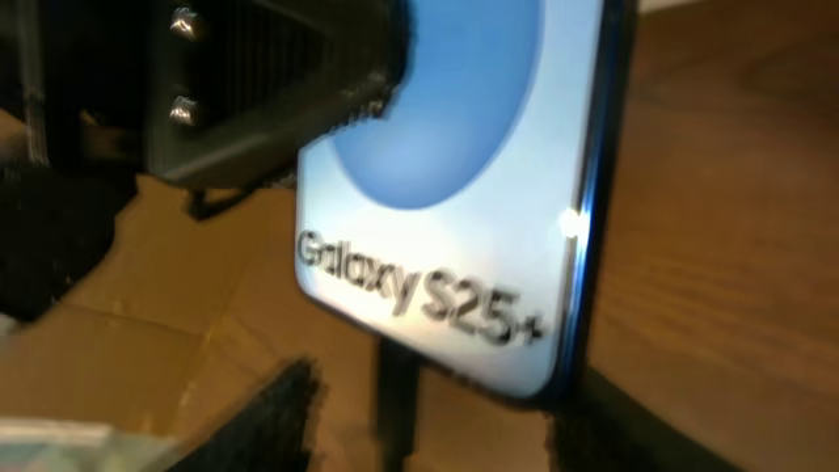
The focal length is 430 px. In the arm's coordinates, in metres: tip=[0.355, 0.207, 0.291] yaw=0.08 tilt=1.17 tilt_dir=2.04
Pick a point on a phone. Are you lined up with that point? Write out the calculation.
Phone: at (452, 192)
Where the gripper would land, going straight down: below the picture
Gap right in the picture ≈ 0.035 m
Gap up in the picture ≈ 0.019 m
Picture right, in the arm's axes = (cos(yaw), sin(yaw)) = (cos(0.08), sin(0.08)) = (0.997, 0.080)
Picture up, in the arm's axes = (-sin(yaw), cos(yaw)) = (-0.080, 0.997)
Move = gap right × picture right + gap up × picture up = 0.035 × (0.997, 0.080) + 0.019 × (-0.080, 0.997) = (0.033, 0.022) m
New position = tip + move = (0.355, 0.207) + (0.033, 0.022) = (0.388, 0.229) m
Length of the move = √(0.033² + 0.022²) = 0.040 m
Lined up (within 0.02 m)? 0.040 ≥ 0.02, so no
